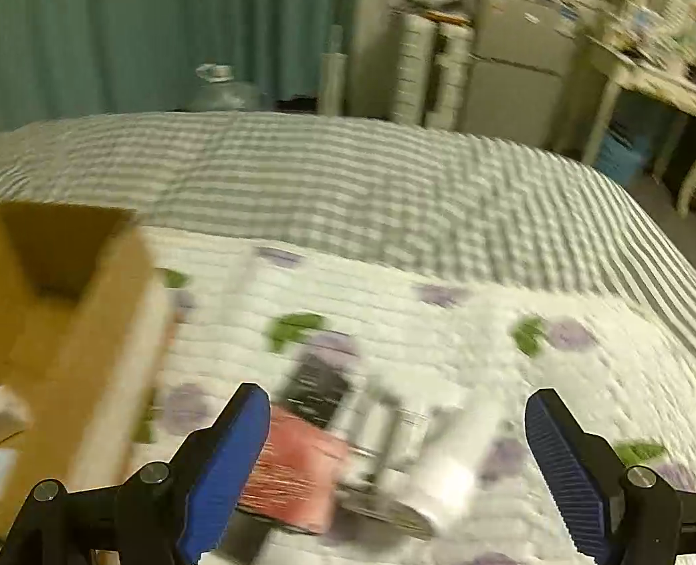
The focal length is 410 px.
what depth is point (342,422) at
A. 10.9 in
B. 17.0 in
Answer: A
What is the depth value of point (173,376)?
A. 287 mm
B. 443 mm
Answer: A
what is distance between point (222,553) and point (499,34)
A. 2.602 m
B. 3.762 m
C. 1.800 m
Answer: C
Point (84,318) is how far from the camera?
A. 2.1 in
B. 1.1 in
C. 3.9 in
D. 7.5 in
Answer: D
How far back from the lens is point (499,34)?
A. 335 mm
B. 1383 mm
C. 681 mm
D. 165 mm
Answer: B
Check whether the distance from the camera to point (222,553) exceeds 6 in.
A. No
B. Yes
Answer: B
